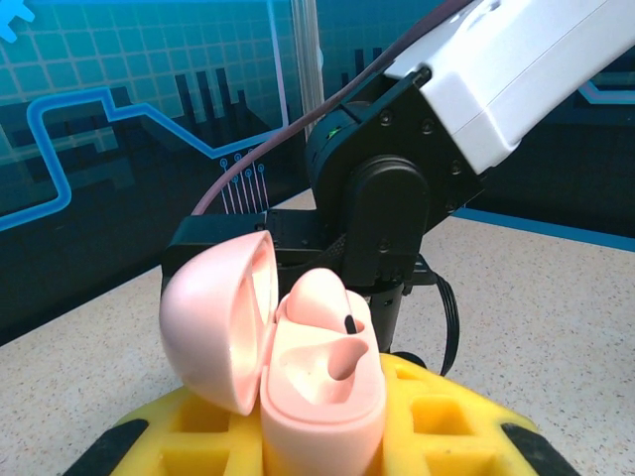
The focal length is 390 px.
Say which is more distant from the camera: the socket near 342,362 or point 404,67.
point 404,67

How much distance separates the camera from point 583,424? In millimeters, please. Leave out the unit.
337

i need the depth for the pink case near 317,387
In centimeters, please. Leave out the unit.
6.4

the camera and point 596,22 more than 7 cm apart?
yes

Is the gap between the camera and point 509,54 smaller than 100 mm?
no

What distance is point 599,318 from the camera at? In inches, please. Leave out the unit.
17.8

